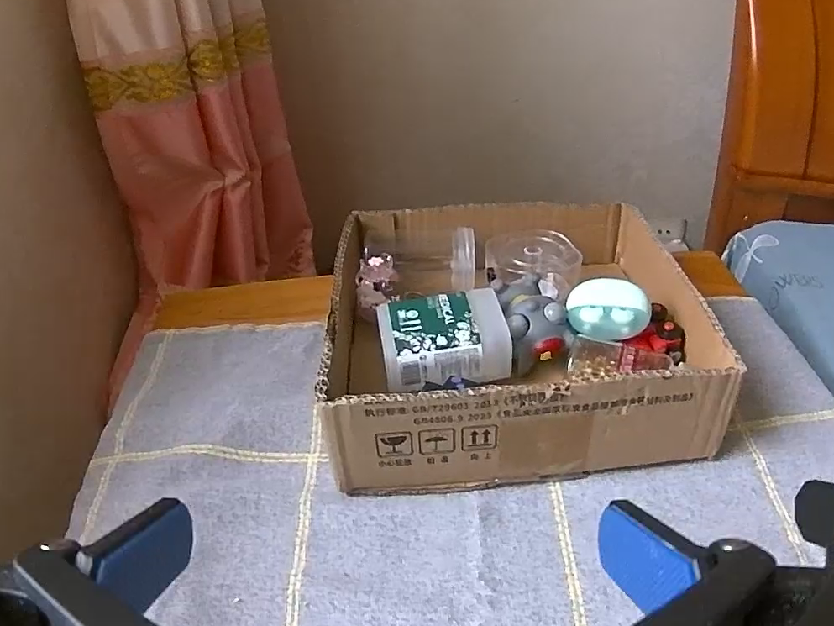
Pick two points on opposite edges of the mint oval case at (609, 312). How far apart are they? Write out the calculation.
Real size ≈ 4.4 cm
Edges: (609, 278), (609, 344)
Apparent size = 344 − 278 = 66 px
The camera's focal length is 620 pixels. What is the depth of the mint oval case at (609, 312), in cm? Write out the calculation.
Depth = focal length × real size / apparent size = 620 × 4.4 / 66 = 41.3 cm
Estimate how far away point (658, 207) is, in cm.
104.5
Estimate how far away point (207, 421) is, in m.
0.408
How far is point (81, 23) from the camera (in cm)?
56.3
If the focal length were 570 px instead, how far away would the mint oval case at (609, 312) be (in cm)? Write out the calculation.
Depth = focal length × real size / apparent size = 570 × 4.4 / 66 = 38.0 cm
